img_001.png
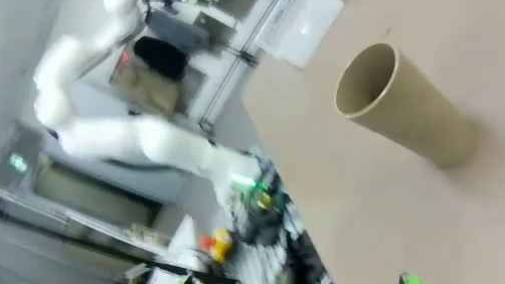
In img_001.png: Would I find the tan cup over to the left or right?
Right.
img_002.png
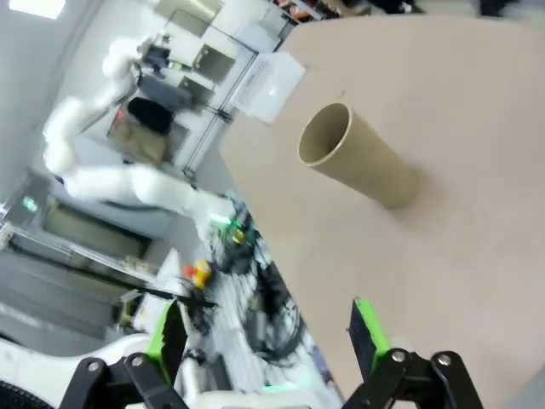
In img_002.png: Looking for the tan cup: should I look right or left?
Right.
